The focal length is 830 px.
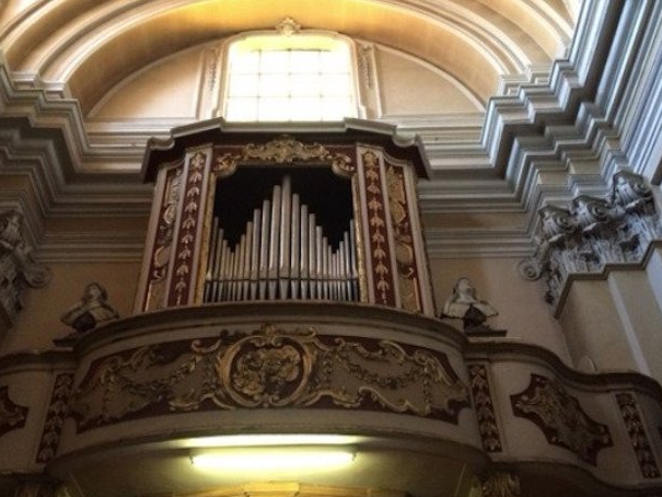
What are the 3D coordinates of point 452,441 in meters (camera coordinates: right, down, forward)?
(0.75, 1.20, 5.14)

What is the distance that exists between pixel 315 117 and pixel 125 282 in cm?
333

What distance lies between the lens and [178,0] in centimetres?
1135

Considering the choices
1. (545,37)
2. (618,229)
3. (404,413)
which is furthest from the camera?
(545,37)

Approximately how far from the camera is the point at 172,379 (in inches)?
208

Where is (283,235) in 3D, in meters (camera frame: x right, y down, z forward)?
(-0.39, -0.11, 6.92)

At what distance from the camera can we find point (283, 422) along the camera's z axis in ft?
16.3

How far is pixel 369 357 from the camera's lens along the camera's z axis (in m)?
5.46

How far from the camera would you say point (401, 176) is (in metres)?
7.82

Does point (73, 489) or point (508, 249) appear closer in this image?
point (73, 489)

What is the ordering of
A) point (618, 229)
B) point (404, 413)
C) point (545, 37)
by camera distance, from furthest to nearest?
point (545, 37)
point (618, 229)
point (404, 413)

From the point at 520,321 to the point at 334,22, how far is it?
18.5ft

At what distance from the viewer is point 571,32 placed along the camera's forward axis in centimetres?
1010

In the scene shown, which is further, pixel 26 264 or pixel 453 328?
pixel 26 264

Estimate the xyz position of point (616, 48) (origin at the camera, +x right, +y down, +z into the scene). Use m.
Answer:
(2.81, -1.96, 8.15)

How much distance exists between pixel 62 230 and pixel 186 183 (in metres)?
2.33

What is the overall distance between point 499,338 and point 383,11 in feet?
22.1

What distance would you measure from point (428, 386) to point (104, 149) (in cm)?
582

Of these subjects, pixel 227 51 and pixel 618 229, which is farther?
pixel 227 51

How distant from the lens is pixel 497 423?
5483mm

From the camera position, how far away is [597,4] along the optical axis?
814cm

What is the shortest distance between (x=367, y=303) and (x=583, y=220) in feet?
10.9

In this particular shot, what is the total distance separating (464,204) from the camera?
364 inches
